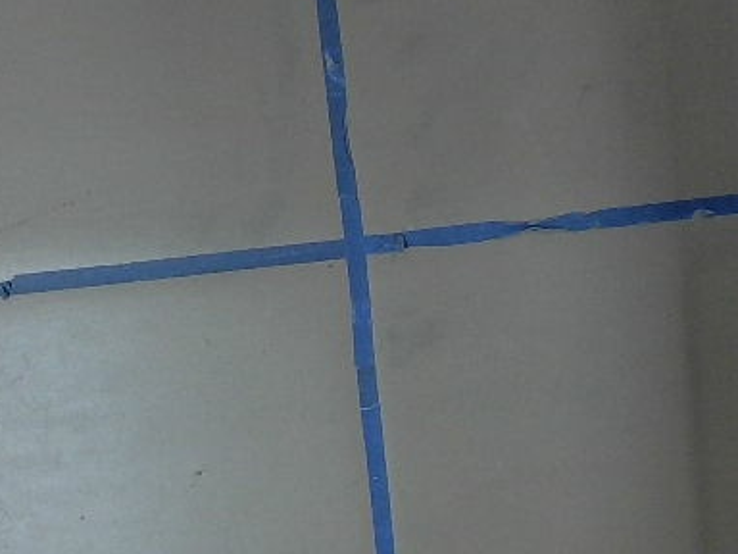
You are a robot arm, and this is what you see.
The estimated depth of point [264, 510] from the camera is 47.0 cm.
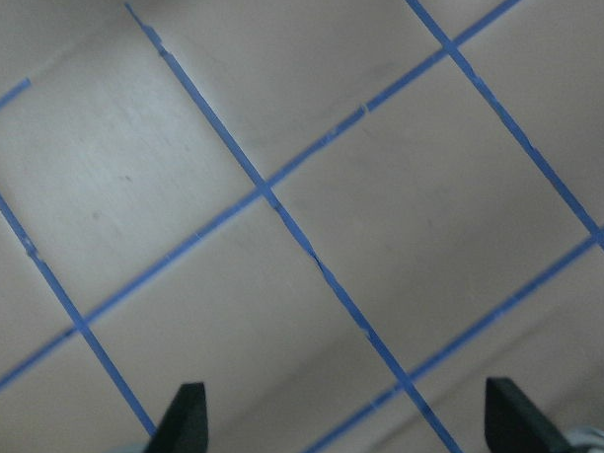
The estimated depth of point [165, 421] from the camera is 12.1 cm.
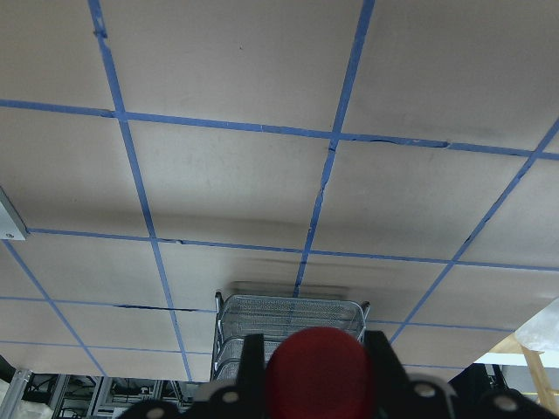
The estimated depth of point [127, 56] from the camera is 39.3 cm.
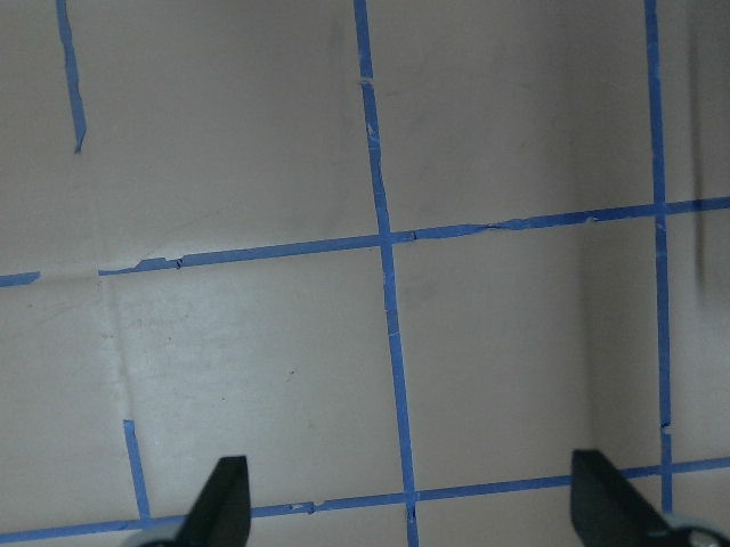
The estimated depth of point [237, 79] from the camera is 43.9 cm.
